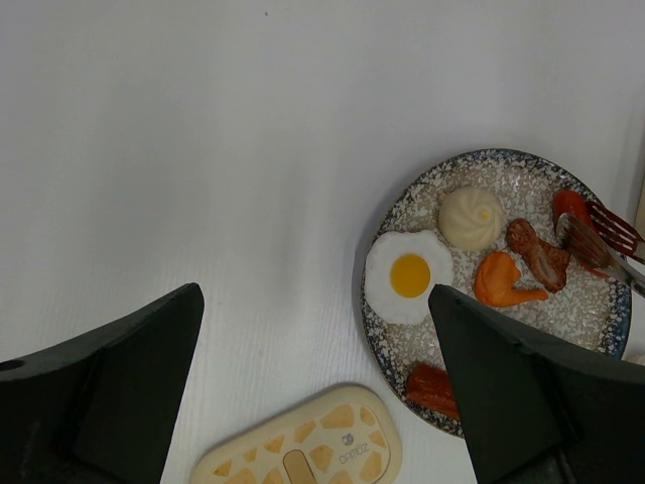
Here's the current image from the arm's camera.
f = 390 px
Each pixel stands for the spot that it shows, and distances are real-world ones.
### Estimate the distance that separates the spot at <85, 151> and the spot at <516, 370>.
37.4 centimeters

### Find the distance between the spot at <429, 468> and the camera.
36.6 centimeters

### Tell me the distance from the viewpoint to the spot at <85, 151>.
34.1 centimeters

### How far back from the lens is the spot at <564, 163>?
40.3 centimeters

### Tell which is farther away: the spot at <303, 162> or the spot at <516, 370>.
the spot at <303, 162>

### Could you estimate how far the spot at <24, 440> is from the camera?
6.1 centimeters

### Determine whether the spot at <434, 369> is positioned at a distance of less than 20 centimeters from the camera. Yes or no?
no

